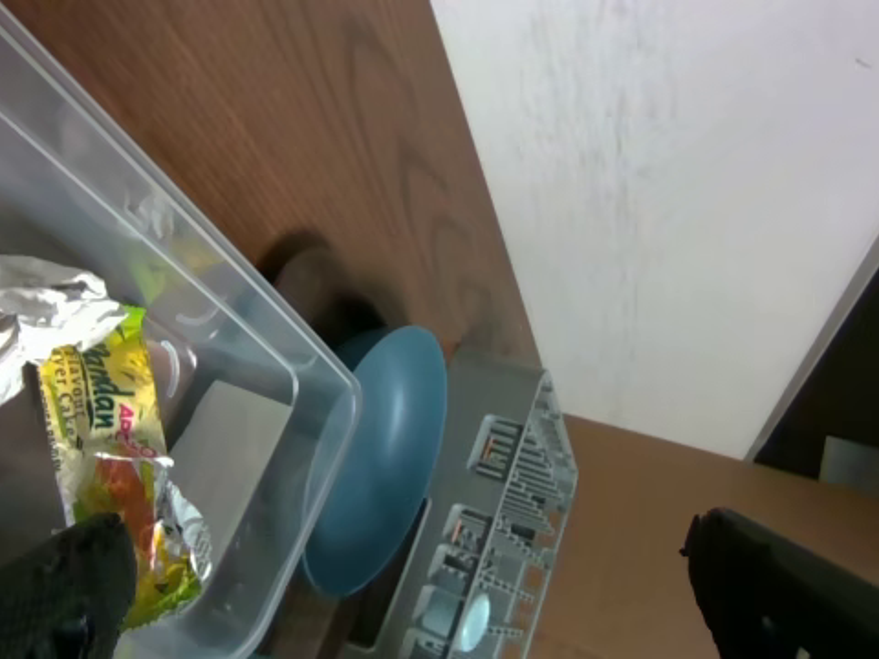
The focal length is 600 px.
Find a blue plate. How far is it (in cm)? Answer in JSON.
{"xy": [376, 458], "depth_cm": 51.1}
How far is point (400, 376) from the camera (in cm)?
49.6
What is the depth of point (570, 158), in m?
0.560
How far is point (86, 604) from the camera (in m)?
0.082
